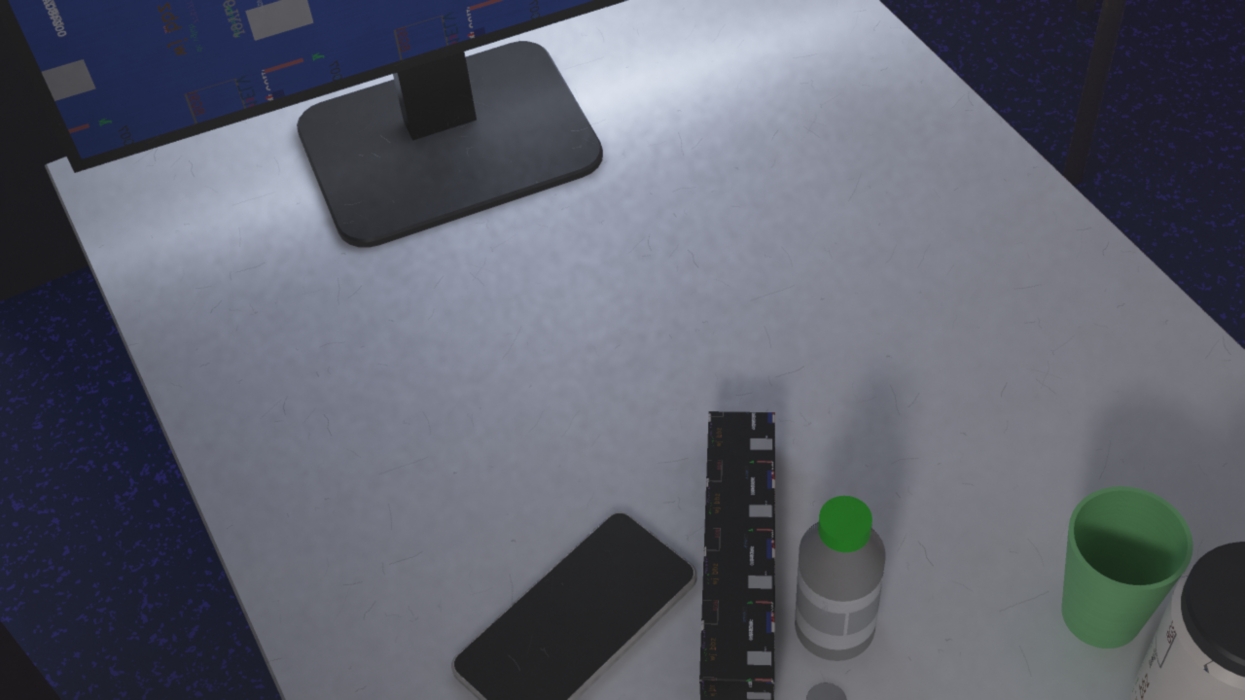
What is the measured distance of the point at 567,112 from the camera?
4.170ft

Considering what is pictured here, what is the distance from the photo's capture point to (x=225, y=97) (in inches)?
45.14

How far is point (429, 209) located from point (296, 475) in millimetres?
250

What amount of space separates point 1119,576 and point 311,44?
0.670 m

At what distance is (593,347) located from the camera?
3.712 feet

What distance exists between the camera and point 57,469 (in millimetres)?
2018

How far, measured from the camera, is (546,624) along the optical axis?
98.5cm

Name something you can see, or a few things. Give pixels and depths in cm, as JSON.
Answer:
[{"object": "box", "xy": [739, 559], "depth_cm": 97.0}, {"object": "bottle", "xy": [839, 580], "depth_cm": 89.6}]

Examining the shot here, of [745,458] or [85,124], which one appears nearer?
[745,458]

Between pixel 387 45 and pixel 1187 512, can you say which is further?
pixel 387 45

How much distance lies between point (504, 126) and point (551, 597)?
0.435 metres

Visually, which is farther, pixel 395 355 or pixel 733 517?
pixel 395 355

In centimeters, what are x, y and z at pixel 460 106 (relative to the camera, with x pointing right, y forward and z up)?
(-13.0, 125.4, 19.6)

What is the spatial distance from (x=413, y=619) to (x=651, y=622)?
0.153 metres

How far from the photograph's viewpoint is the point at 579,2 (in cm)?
121.0

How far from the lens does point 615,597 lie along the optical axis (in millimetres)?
995

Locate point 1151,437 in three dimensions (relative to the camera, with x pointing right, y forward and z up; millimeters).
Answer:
(357, 1055, -59)

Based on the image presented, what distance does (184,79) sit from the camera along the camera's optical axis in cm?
112.1
